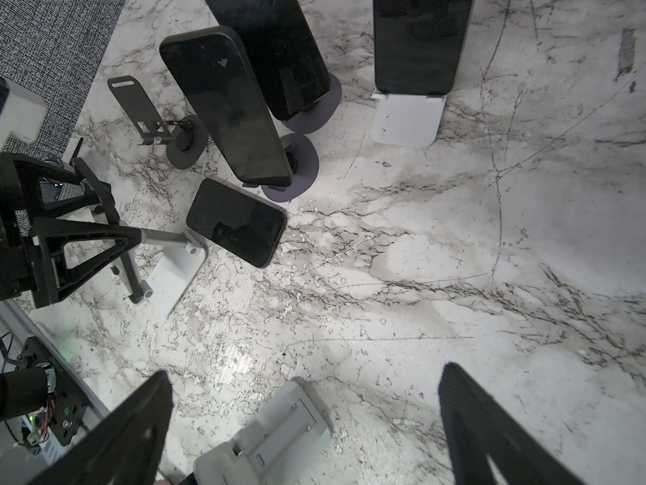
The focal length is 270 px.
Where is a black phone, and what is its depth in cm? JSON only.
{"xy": [203, 56], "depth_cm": 19.2}
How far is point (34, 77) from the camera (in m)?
0.564
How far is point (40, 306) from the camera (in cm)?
21.3
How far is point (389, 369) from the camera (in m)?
0.258
